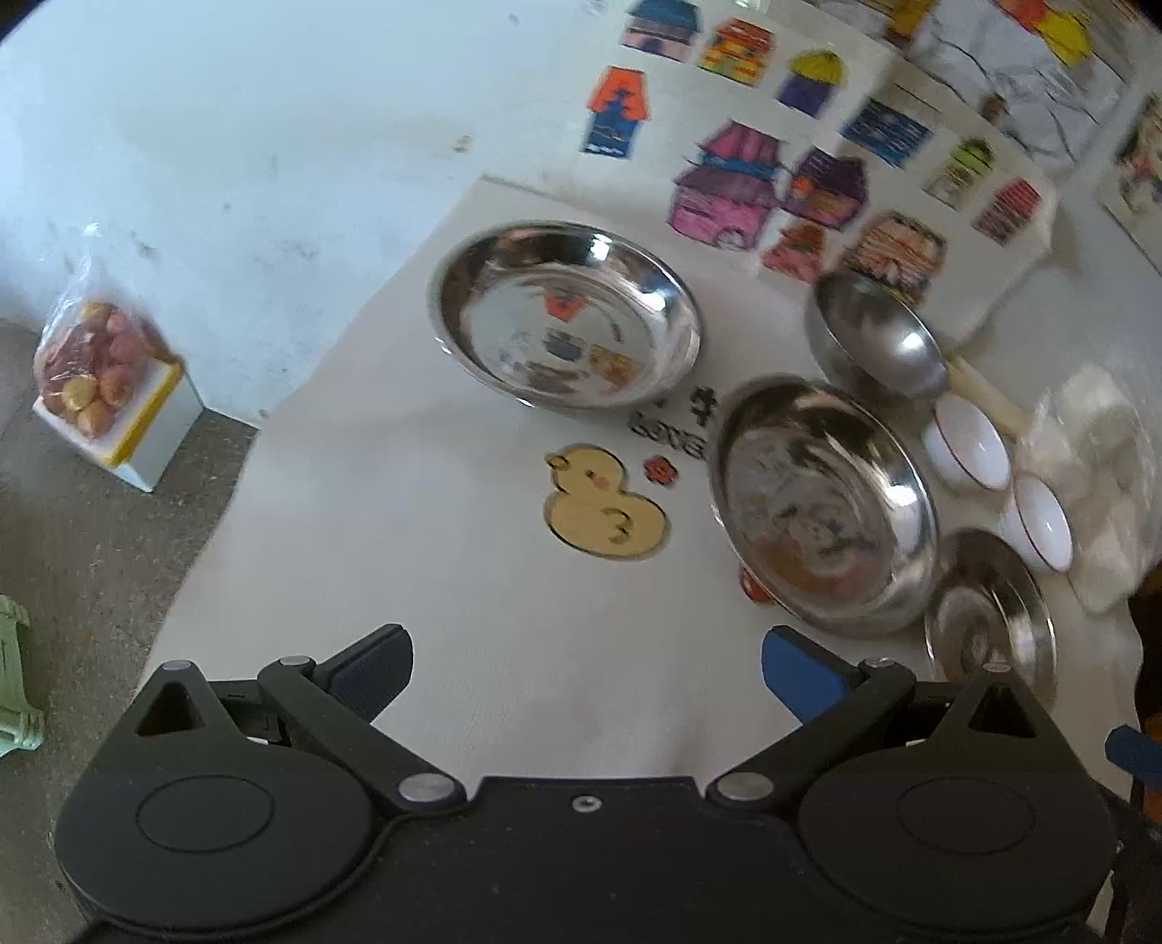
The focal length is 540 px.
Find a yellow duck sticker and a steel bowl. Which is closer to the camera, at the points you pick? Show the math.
Yellow duck sticker: at (603, 512), depth ≈ 28.0 cm
Steel bowl: at (875, 338), depth ≈ 35.7 cm
Depths: 28.0 < 35.7
Closer to the camera: yellow duck sticker
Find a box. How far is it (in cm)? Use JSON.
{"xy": [163, 426], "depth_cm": 79.5}
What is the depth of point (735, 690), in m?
0.25
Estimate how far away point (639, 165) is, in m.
0.36
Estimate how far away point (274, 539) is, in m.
0.23
